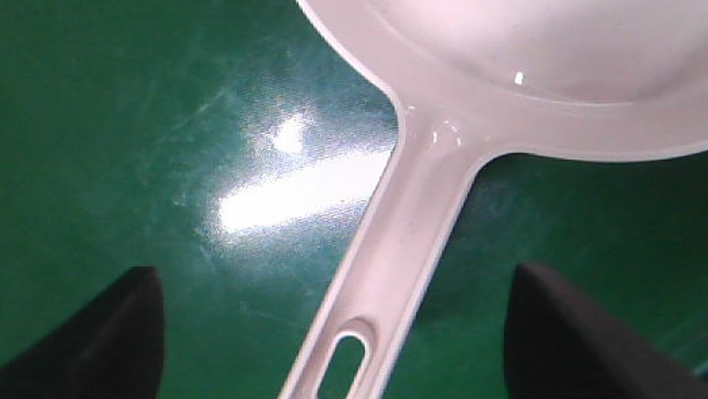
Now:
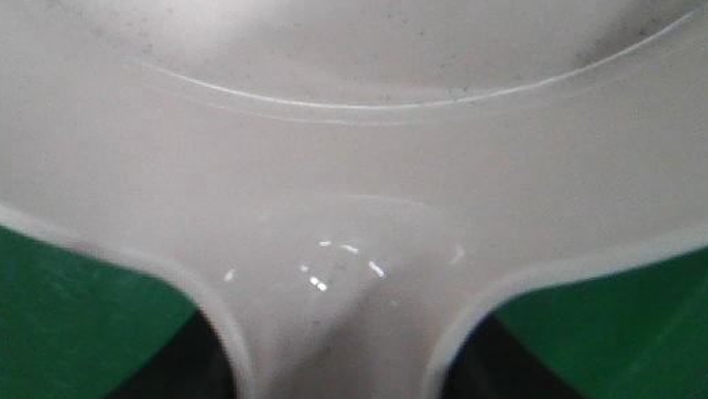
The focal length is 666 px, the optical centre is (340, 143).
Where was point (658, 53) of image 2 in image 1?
[688, 109]
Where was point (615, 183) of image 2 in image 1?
[643, 146]
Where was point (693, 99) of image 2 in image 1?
[695, 123]
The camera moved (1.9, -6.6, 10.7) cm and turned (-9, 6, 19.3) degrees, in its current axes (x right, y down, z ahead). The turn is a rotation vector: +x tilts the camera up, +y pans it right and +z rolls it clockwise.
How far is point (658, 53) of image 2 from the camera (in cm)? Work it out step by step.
Same point in image 1: (688, 109)
Lens distortion: small
With the camera's turn undone = (688, 109) rotated by (9, -6, -19.3) degrees = (567, -93)
Parallax in y = -93 - 53 = -146 px
Pixels from centre = -93 - 143 = -236 px
Depth = (focal length * move down - pixels from centre * move ahead) / parallax = (666 * (-6.6) - (-236) * 10.7) / (-146) = (-4395.6 - (-2525.2)) / (-146) = -1870.4 / (-146) = 12.8 cm
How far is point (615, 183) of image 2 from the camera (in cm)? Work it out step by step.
Same point in image 1: (643, 146)
Lens distortion: small
With the camera's turn undone = (643, 146) rotated by (9, -6, -19.3) degrees = (536, -43)
Parallax in y = -43 - 183 = -226 px
Pixels from centre = -43 - 143 = -186 px
Depth = (focal length * move down - pixels from centre * move ahead) / parallax = (666 * (-6.6) - (-186) * 10.7) / (-226) = (-4395.6 - (-1990.2)) / (-226) = -2405.4 / (-226) = 10.6 cm
